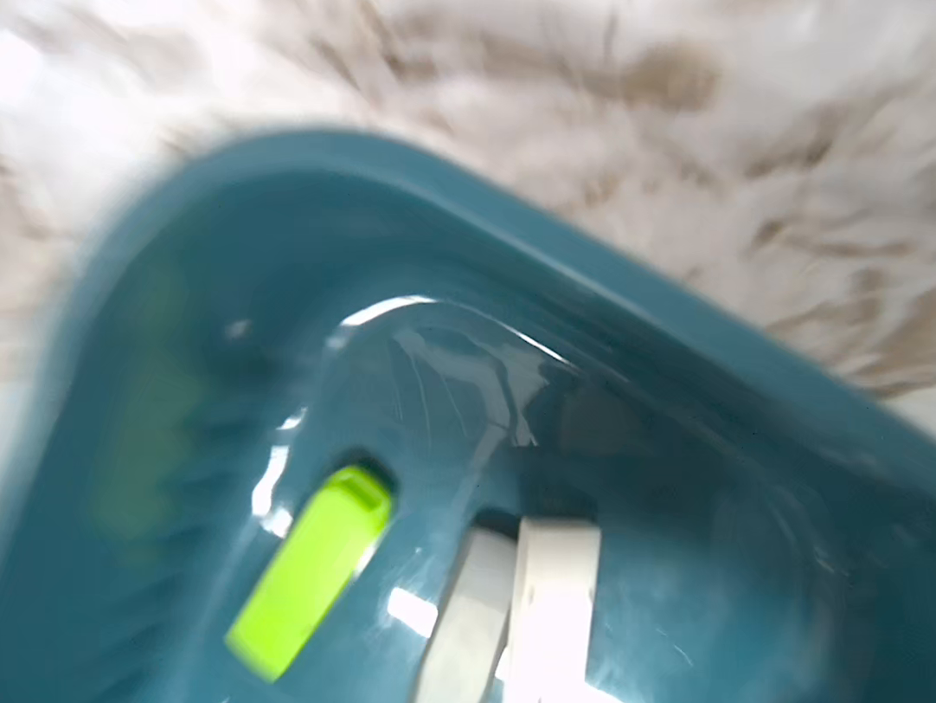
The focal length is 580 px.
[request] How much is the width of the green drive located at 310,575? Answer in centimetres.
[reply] 1.9 cm
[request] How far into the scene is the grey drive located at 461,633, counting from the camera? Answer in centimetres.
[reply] 14.4 cm
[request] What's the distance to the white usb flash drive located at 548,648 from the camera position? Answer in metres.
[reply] 0.137 m
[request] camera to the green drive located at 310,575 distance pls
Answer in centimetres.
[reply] 14.9 cm
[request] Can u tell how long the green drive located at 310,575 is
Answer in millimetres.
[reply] 62 mm
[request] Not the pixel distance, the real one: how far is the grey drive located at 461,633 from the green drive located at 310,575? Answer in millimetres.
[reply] 41 mm
